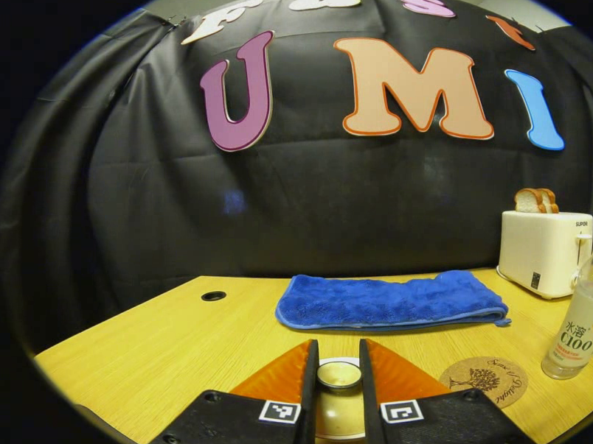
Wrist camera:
Prompt: Estimate depth: the round cork coaster at (x=483, y=381). (Unit: millimeters)
Response: 109 mm

Prompt: Work out how far the folded blue towel at (x=389, y=300) is from the camera's viewpoint. (Unit: millimeters)
Response: 278 mm

Prompt: Could you work out the distance between the folded blue towel at (x=389, y=300) and pixel (x=431, y=80), in millimeters?
Response: 515 mm

Prompt: Report the depth value at pixel (x=258, y=311). (Unit: millimeters)
Response: 370 mm

Prompt: Based on this photo, what's the distance between the round cork coaster at (x=483, y=381) and pixel (x=258, y=311), in millimeters?
Response: 345 mm

Prompt: Of pixel (x=498, y=319) and pixel (x=431, y=80), which is a longer way from the camera?
Response: Pixel (x=431, y=80)

